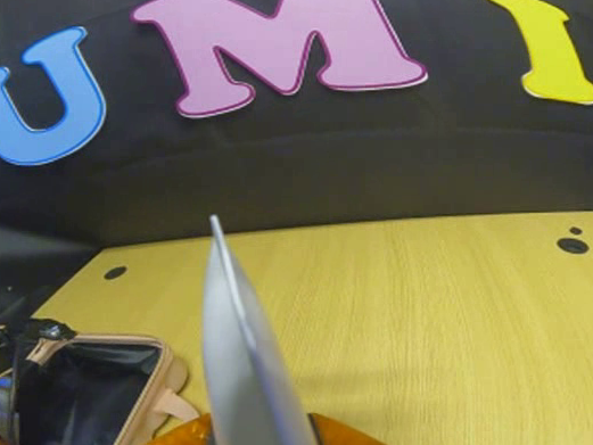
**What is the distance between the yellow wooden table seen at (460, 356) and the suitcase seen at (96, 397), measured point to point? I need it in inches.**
16.9 in

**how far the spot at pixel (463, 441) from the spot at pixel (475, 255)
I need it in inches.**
13.1 in

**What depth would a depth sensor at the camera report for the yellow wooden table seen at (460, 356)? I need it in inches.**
12.3 in

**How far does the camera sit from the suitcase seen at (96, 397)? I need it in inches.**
12.2 in

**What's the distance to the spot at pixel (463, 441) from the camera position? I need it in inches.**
8.5 in

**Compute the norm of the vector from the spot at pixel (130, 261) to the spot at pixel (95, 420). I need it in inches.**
17.6 in

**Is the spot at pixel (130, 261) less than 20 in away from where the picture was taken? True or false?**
False

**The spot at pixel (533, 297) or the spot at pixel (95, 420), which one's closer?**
The spot at pixel (95, 420)

